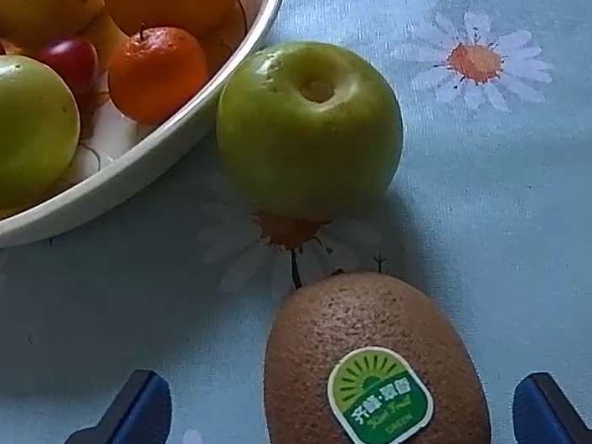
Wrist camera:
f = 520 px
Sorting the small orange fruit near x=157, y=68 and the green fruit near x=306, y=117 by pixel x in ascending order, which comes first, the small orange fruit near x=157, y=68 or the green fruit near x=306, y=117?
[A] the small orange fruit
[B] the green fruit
[A]
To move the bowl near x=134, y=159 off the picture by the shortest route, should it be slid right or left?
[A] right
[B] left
[B]
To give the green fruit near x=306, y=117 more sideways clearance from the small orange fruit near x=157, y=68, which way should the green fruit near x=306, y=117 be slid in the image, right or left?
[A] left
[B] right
[B]
